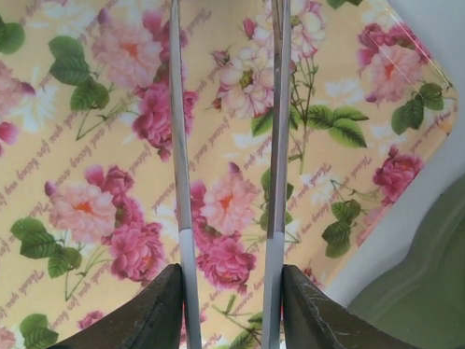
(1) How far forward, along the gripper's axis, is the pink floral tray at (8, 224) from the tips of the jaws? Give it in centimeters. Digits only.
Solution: 4.5
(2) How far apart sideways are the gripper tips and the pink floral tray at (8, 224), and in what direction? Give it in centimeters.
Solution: 11.1 left
